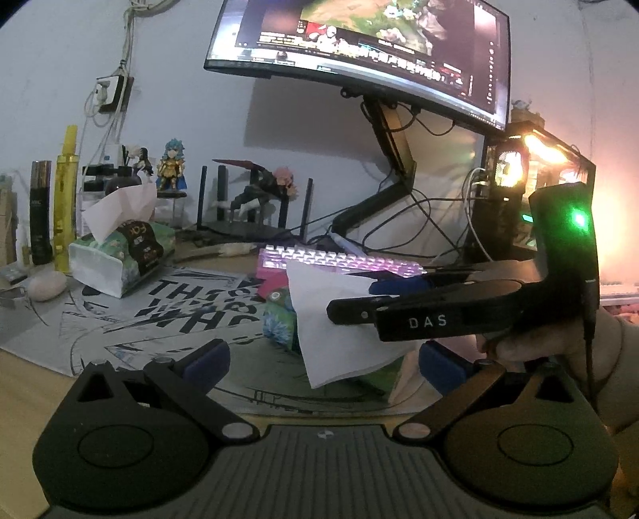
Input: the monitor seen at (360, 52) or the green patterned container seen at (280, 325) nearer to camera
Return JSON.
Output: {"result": "green patterned container"}
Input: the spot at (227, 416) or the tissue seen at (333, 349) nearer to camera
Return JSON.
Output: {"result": "spot at (227, 416)"}
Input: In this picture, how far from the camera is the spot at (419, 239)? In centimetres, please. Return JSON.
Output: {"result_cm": 80.5}
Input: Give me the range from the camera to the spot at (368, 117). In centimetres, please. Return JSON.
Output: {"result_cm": 60.3}
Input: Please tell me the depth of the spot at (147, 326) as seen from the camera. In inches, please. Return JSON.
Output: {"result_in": 9.9}
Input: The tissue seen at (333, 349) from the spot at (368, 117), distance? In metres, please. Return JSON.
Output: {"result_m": 0.581}
